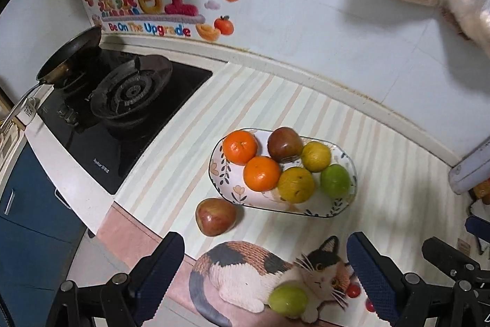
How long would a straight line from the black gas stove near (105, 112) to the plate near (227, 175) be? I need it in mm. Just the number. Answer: 369
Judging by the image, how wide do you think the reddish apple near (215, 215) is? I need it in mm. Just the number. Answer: 63
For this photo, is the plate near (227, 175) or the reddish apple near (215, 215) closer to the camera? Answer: reddish apple
